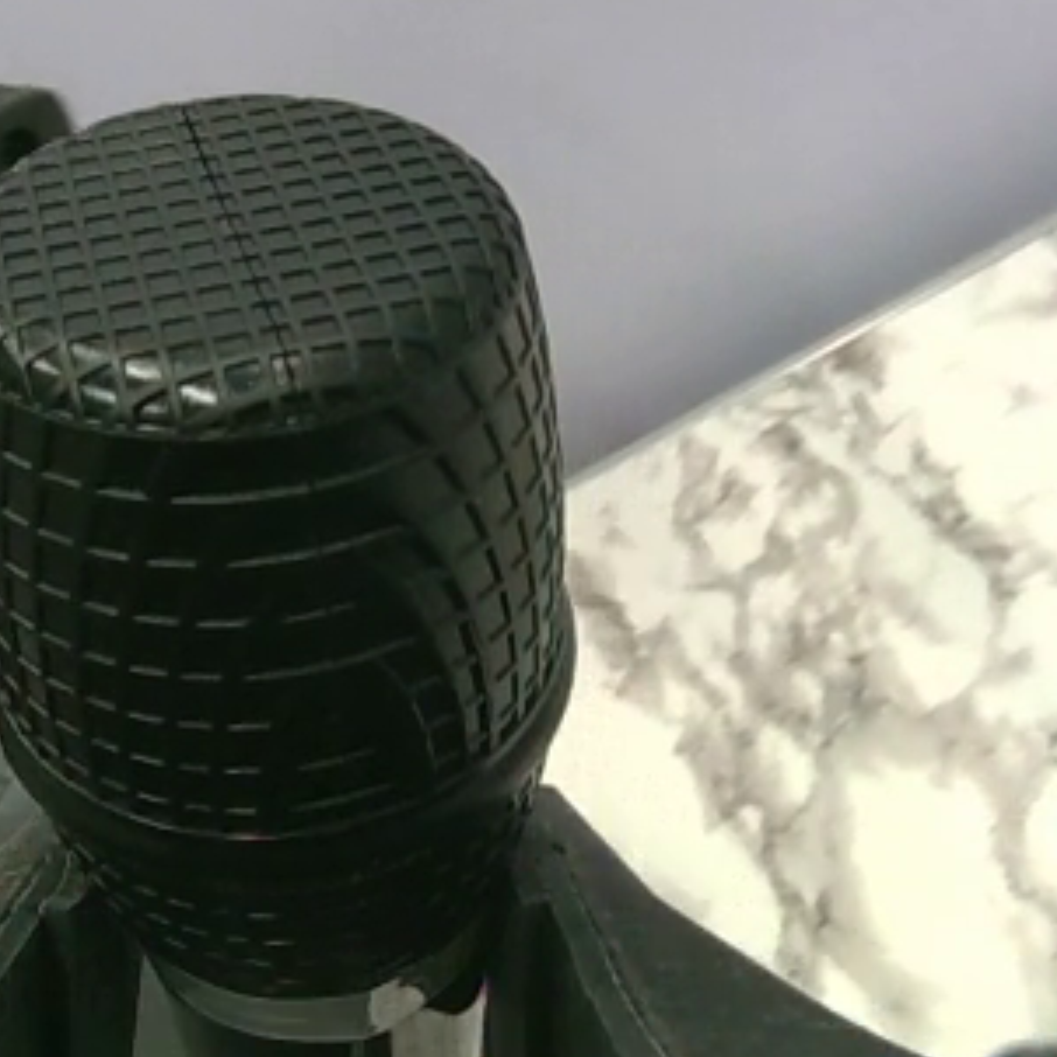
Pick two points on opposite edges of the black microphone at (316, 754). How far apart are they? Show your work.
Physical size ≈ 3.9 cm
Edges: (26, 786), (555, 728)
Size in the image = √((555 − 26)² + (786 − 728)²) = 532 px
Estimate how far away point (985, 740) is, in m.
0.548
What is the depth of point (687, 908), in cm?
57.7
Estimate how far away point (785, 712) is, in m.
0.602
